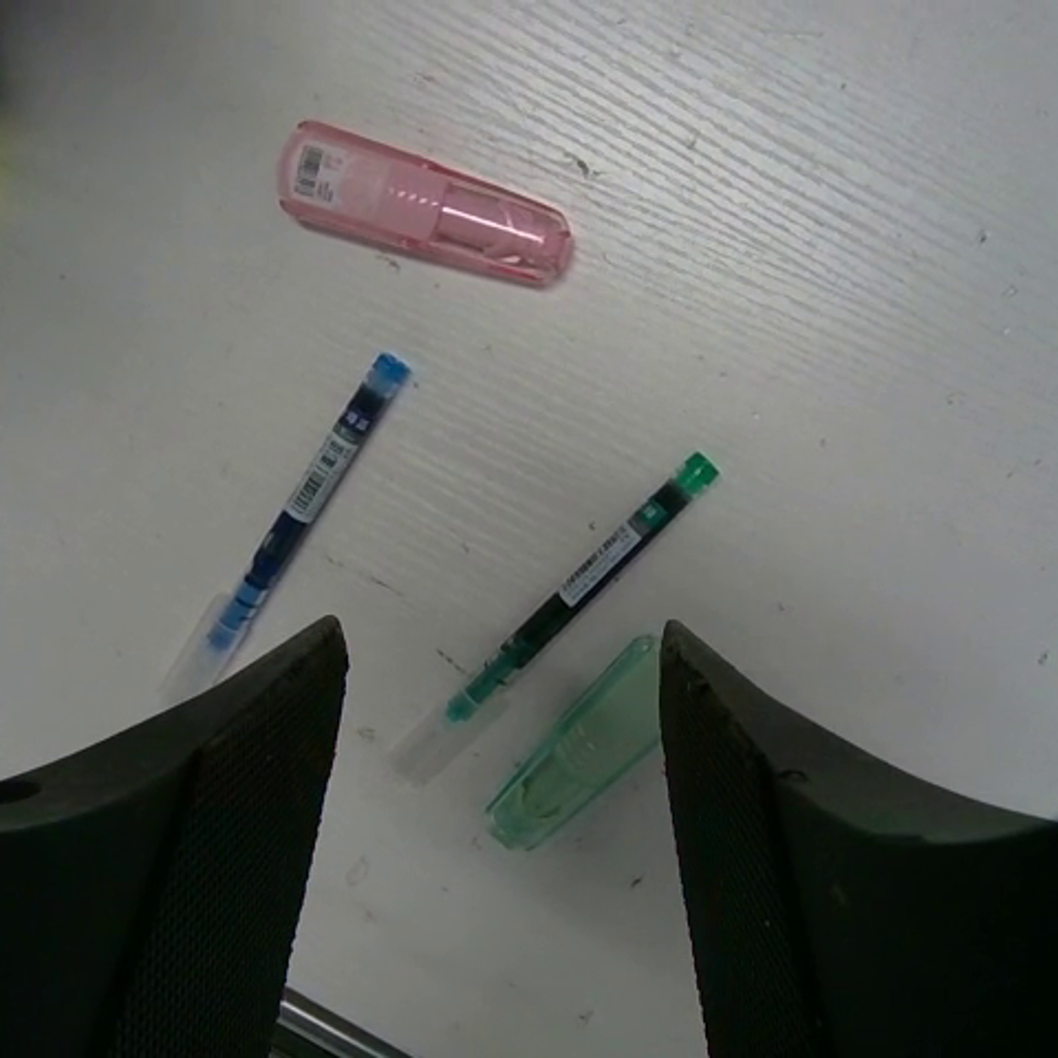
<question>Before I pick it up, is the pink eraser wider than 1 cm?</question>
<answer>yes</answer>
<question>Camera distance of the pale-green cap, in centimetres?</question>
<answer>26.6</answer>
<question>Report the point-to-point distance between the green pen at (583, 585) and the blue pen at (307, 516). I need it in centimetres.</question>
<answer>8.8</answer>
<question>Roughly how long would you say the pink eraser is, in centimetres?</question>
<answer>8.6</answer>
